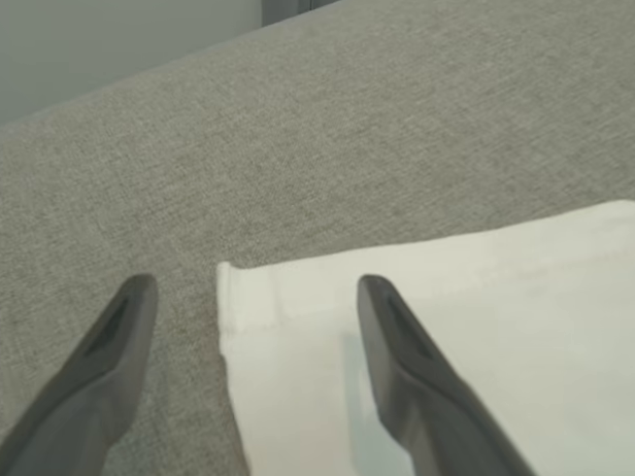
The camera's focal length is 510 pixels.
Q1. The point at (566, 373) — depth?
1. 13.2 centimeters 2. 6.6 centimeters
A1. 1

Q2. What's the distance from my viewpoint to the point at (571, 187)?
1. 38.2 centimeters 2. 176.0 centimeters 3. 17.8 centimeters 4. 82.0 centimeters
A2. 3

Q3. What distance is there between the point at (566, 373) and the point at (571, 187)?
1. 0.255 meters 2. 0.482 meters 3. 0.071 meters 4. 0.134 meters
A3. 3

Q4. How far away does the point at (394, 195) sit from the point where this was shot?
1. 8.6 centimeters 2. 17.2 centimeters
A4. 2

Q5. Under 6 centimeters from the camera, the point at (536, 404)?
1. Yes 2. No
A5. 2

